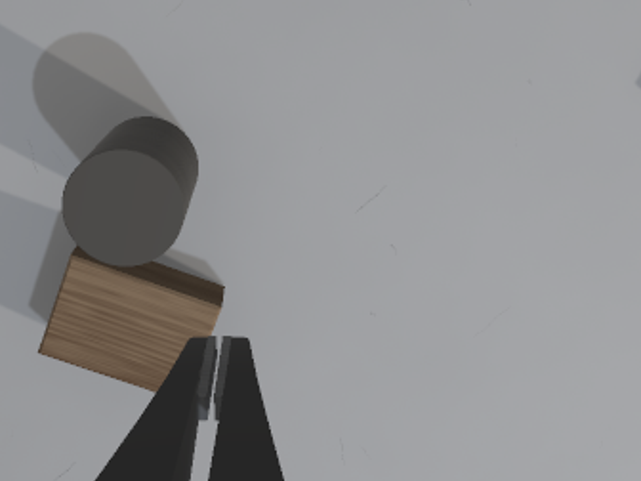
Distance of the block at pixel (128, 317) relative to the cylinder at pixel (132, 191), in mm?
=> ~64 millimetres
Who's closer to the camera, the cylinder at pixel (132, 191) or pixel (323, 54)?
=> The cylinder at pixel (132, 191)
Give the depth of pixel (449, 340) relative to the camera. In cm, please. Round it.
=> ~33 centimetres
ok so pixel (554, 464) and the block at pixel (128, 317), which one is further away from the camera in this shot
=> Pixel (554, 464)
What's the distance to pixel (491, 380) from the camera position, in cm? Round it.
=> ~34 centimetres
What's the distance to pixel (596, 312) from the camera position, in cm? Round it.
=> ~33 centimetres
